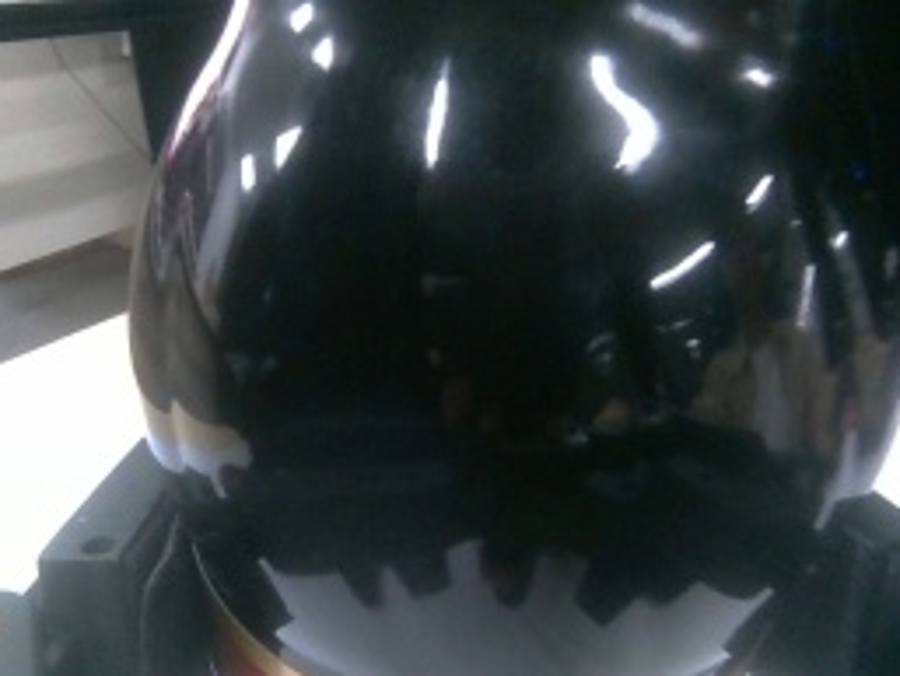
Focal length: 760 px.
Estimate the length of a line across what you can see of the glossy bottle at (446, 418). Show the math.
Actual size ≈ 6.3 cm
Opposite edges: (148, 418), (891, 418)
Apparent size = 891 - 148 = 743 px
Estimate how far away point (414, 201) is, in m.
0.051
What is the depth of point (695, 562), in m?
0.060
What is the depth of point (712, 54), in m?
0.050
